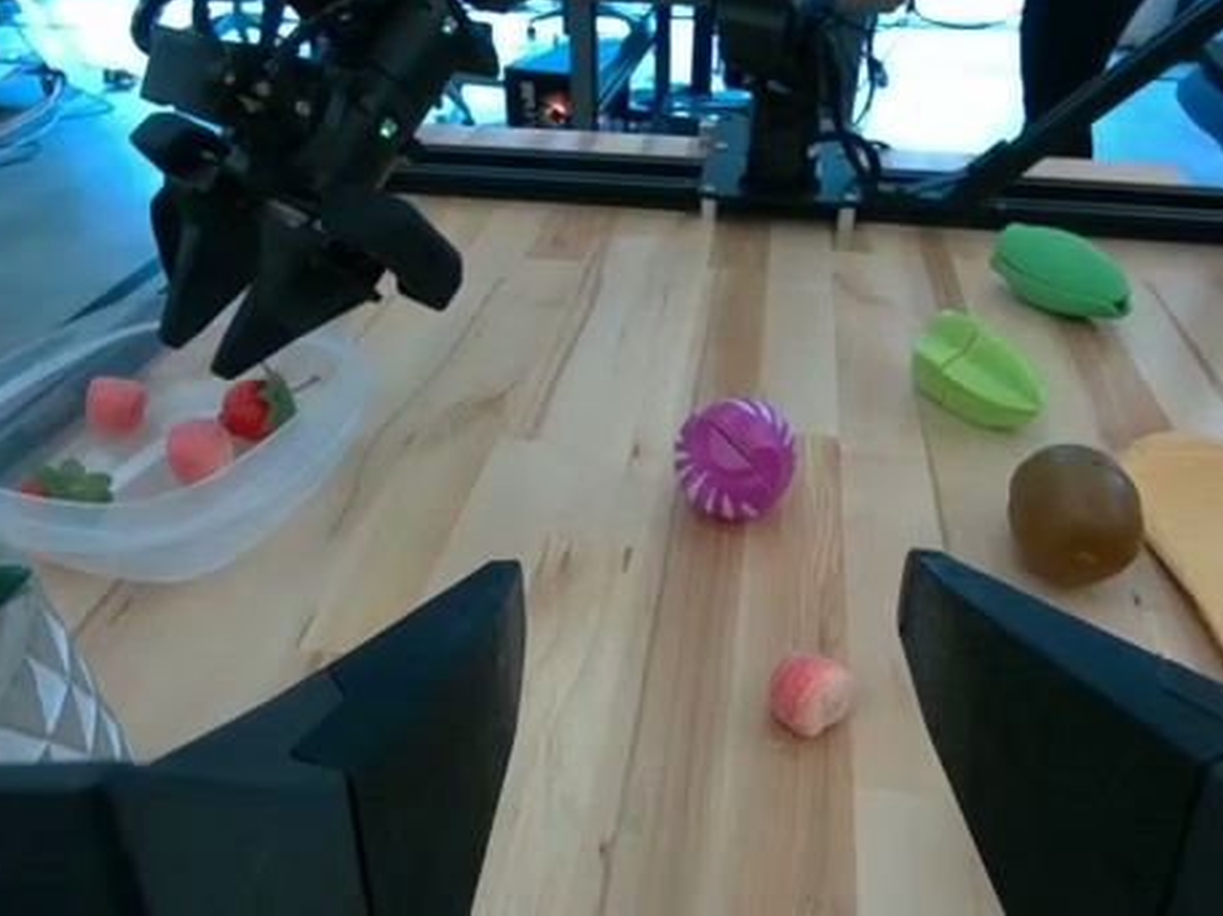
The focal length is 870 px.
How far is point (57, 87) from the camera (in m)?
3.900
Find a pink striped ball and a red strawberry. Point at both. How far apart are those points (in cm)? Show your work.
Pink striped ball: pixel (737, 448), depth ≈ 37.9 cm
Red strawberry: pixel (242, 405), depth ≈ 42.0 cm
Difference in the image plane ≈ 23.6 cm
Depth difference = 42.0 - 37.9 = 4.1 cm
Total distance = √(difference in the image plane² + depth difference²) = √(23.6² + 4.1²) = 24.0 cm
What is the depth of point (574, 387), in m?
0.491
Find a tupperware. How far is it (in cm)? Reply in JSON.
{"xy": [6, 424], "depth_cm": 40.9}
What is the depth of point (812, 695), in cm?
29.8
